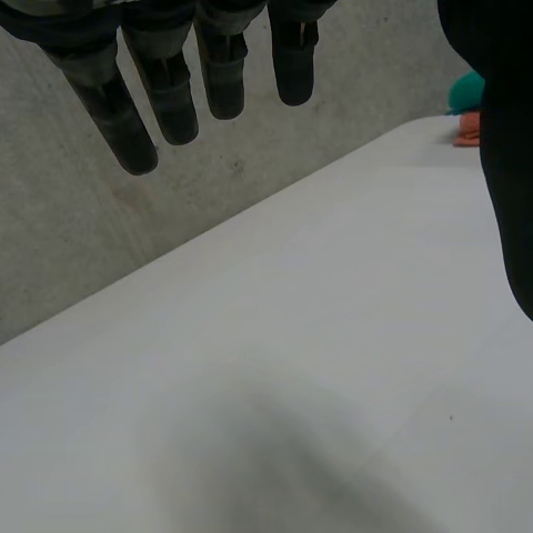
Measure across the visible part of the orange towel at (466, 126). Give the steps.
Actual size ≈ 5.0 cm
Edge pixels: (466, 113), (466, 146)
Size in the image = 146 - 113 = 33 px
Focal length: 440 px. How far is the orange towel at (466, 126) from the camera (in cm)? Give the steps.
Distance = focal length · actual size / size in the image = 440 · 5.0 / 33 = 66.7 cm
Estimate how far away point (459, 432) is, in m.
0.233
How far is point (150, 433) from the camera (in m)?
0.315
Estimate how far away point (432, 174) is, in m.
0.594
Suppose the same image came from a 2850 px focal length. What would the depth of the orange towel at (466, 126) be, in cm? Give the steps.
Distance = focal length · actual size / size in the image = 2850 · 5.0 / 33 = 431.8 cm
